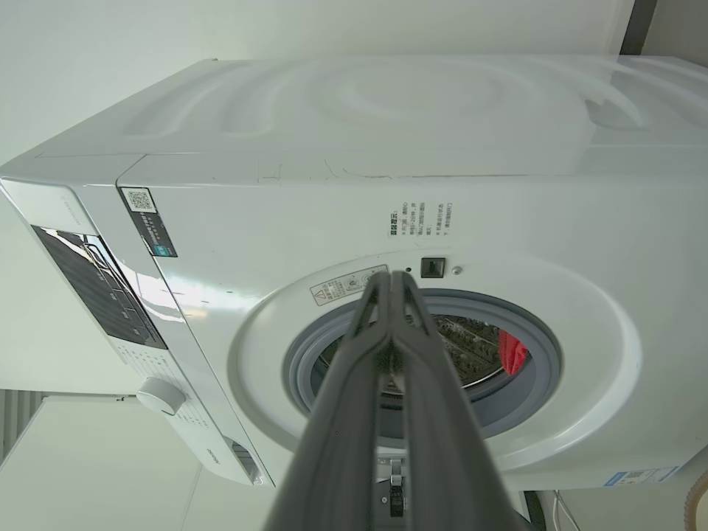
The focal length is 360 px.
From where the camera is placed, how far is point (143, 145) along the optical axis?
32.6 centimetres

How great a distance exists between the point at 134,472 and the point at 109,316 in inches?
45.99

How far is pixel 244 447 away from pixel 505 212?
517mm

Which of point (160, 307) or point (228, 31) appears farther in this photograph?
point (228, 31)

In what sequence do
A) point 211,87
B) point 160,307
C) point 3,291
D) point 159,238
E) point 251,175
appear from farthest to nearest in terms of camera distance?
1. point 3,291
2. point 211,87
3. point 160,307
4. point 159,238
5. point 251,175

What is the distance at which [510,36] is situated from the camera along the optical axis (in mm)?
680

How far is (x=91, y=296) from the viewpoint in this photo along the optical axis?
0.380 meters

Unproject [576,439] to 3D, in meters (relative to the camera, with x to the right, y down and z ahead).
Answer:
(0.317, 0.250, 0.488)

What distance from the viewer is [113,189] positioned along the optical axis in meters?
0.283

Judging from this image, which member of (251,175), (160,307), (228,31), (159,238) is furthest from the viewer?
(228,31)

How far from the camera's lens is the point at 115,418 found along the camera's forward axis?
4.620 ft

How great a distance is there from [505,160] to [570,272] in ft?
0.375

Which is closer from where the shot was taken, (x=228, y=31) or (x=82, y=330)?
(x=228, y=31)

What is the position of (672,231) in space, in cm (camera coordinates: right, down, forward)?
(25.6, -2.7, 26.5)

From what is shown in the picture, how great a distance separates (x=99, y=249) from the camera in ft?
1.072

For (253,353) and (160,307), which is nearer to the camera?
(160,307)

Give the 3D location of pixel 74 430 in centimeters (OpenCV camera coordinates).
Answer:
(-102.0, 60.3, 138.0)

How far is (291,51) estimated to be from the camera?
0.722 m

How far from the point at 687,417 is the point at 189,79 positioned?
2.750 ft

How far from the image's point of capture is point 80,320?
120.3cm

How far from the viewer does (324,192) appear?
0.268 m

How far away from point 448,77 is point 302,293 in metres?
0.382

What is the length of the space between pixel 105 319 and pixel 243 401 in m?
0.186
